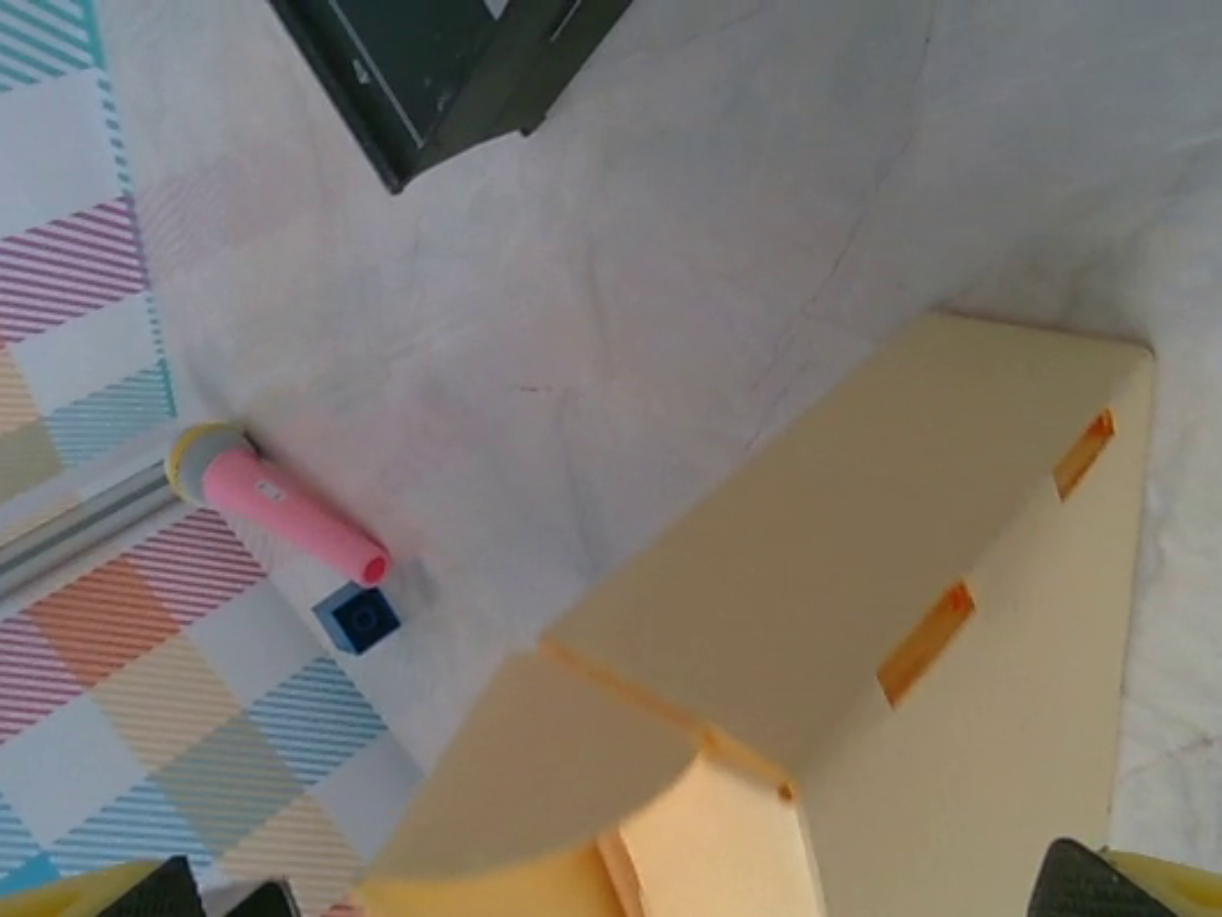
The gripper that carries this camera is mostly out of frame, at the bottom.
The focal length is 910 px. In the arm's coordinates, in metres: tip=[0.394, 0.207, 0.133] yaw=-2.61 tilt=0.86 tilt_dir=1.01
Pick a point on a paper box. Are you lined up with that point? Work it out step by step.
Paper box: at (720, 846)
Where the gripper would land if lowered vertically: (738, 786)
Offset right in the picture ~ -0.001 m
Offset up in the picture ~ -0.016 m
Picture right, in the arm's axes = (cos(yaw), sin(yaw)) = (cos(-2.61), sin(-2.61)) = (-0.862, -0.507)
Picture up, in the arm's axes = (-sin(yaw), cos(yaw)) = (0.507, -0.862)
Move = offset right * picture right + offset up * picture up = -0.001 * (-0.862, -0.507) + (-0.016) * (0.507, -0.862) = (-0.007, 0.014) m
Goal = tip + move = (0.394, 0.207) + (-0.007, 0.014) = (0.387, 0.221) m
Length of the move = sqrt((-0.007)**2 + 0.014**2) = 0.016 m
Lined up (within 0.02 m)? 0.016 < 0.02, so yes
